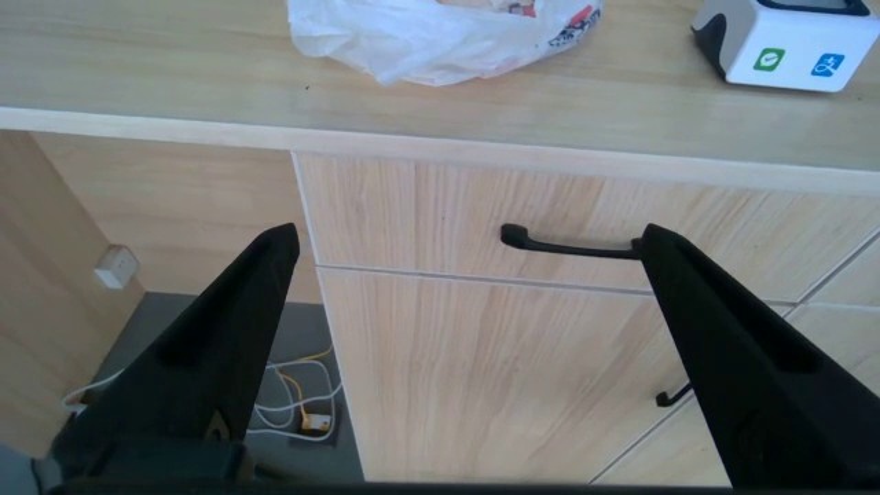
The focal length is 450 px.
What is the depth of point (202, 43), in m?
0.358
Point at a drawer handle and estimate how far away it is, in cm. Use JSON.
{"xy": [514, 233], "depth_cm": 34.9}
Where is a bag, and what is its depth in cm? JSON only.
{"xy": [426, 41], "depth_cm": 27.8}
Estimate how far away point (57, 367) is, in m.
1.027
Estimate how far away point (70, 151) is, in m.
0.940
